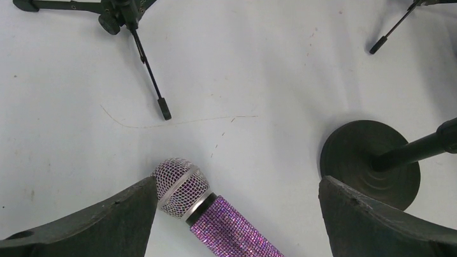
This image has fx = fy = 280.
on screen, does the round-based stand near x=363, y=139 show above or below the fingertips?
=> In the image, the round-based stand near x=363, y=139 is above the fingertips.
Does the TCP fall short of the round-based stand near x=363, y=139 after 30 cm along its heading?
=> No
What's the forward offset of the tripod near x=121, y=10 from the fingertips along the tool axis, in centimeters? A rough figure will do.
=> 20 cm along the approach axis.
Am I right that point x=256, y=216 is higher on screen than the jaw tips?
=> No.
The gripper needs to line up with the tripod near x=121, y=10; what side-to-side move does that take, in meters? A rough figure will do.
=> Best guess: 0.12 m left.
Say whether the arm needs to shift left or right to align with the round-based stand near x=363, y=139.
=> Right for the round-based stand near x=363, y=139.
